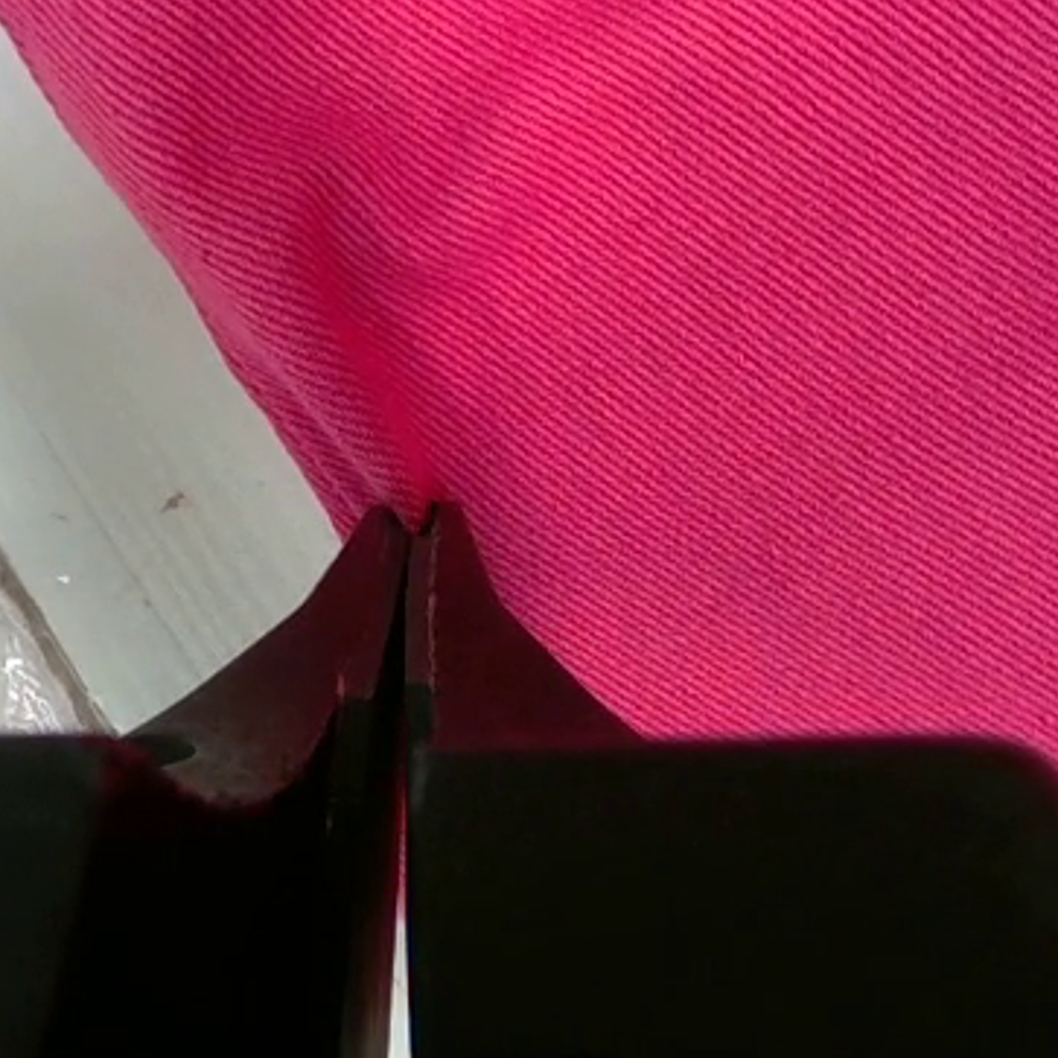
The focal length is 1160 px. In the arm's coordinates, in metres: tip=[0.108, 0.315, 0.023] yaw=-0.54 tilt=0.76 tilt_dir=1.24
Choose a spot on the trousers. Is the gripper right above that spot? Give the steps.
Trousers: pixel (835, 112)
Spot straight below the gripper: (423, 526)
Error right in the picture ≈ 0.050 m
Error up in the picture ≈ 0.051 m
Picture right, in the arm's axes = (cos(yaw), sin(yaw)) = (cos(-0.54), sin(-0.54)) = (0.858, -0.514)
Picture up, in the arm's axes = (-sin(yaw), cos(yaw)) = (0.514, 0.858)
Move = error right * picture right + error up * picture up = 0.050 * (0.858, -0.514) + 0.051 * (0.514, 0.858) = (0.069, 0.018) m
Goal = tip + move = (0.108, 0.315) + (0.069, 0.018) = (0.177, 0.333) m
Distance to move = sqrt(0.069^2 + 0.018^2) = 0.071 m
Lined up (within 0.02 m)? 0.071 >= 0.02, so no
